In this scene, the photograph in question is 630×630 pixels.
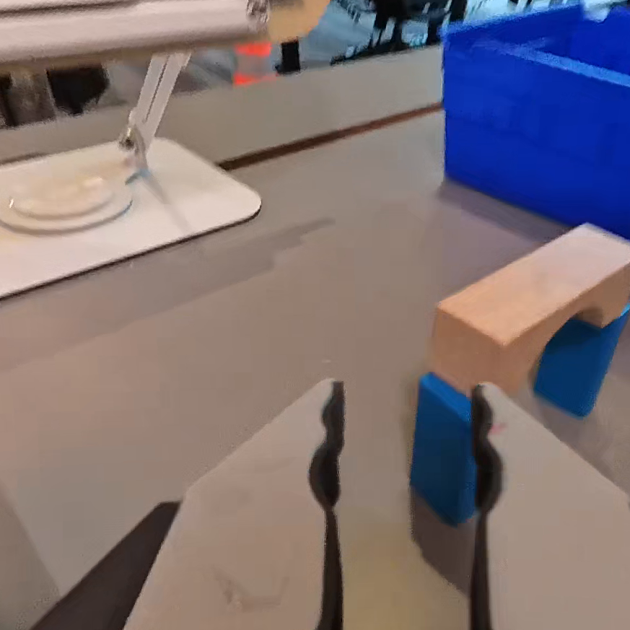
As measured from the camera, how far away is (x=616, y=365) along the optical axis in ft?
0.98

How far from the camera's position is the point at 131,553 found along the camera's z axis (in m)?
0.08

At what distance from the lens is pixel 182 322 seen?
1.131ft

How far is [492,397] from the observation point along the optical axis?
0.12 metres

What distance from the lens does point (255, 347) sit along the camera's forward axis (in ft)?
1.06
